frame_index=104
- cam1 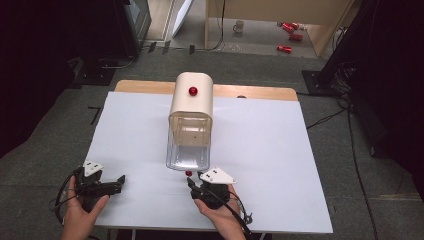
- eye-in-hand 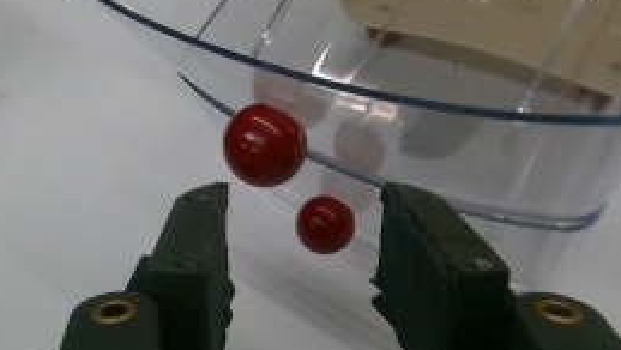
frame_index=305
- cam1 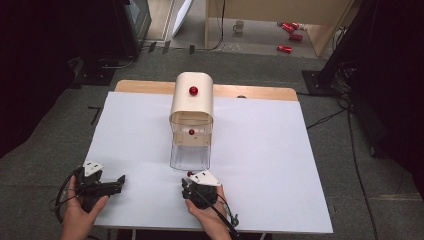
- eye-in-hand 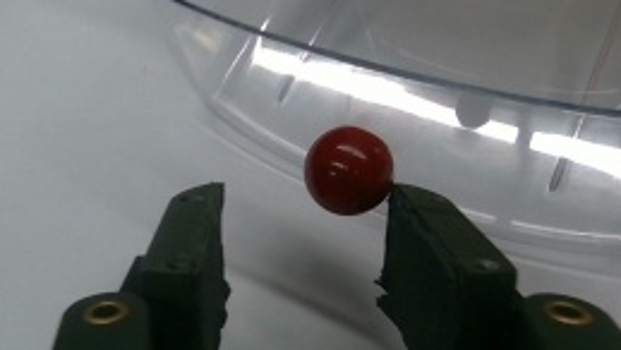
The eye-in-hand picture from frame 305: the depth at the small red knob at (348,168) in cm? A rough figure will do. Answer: Depth: 10 cm.
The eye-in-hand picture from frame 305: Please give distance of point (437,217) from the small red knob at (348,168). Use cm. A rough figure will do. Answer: roughly 2 cm
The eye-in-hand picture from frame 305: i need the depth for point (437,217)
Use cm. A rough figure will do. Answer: Roughly 8 cm from the viewpoint.
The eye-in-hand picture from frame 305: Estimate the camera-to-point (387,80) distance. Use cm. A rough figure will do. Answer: Approximately 16 cm.
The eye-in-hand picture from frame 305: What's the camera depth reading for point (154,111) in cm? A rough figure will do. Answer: It's 16 cm away.
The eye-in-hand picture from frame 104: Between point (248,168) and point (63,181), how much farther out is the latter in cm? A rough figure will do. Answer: 12 cm, approximately.
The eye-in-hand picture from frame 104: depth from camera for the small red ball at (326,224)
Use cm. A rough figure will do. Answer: 15 cm.
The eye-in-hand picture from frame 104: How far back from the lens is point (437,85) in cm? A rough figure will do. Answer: 23 cm or so.
